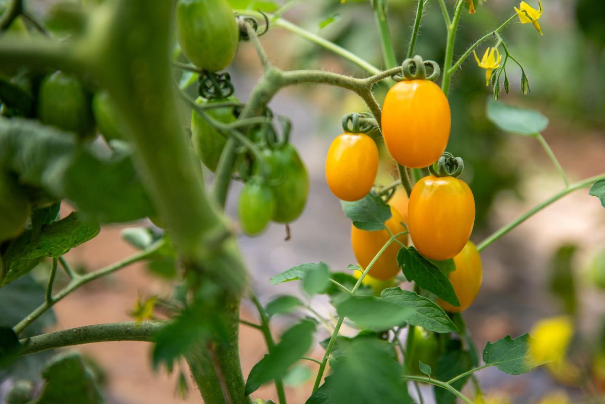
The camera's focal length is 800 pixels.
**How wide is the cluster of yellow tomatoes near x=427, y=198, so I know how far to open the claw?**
58 mm

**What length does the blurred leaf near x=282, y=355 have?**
38 mm

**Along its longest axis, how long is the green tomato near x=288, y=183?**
35 mm

